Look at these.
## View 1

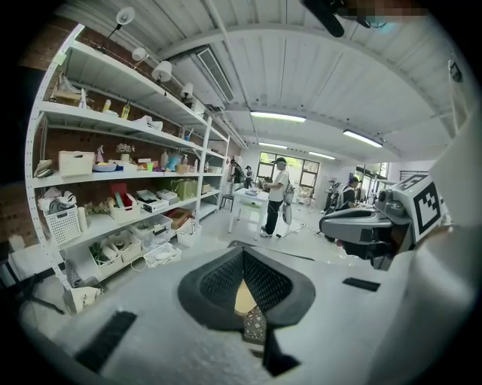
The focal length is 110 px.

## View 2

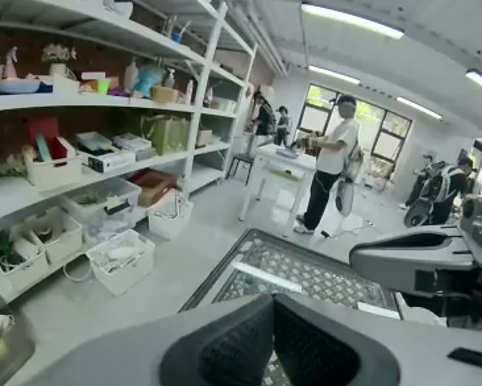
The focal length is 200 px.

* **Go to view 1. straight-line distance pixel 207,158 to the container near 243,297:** 9.6 feet
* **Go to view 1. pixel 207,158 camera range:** 9.3 feet
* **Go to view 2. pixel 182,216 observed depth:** 5.4 feet
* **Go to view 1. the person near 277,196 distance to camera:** 6.4 feet
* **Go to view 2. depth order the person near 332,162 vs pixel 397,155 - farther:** pixel 397,155
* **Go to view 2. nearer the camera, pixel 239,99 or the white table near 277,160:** the white table near 277,160
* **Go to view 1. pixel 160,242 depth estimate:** 3.6 feet
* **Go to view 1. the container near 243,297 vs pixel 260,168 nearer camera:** the container near 243,297
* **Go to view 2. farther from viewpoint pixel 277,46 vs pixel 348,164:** pixel 277,46
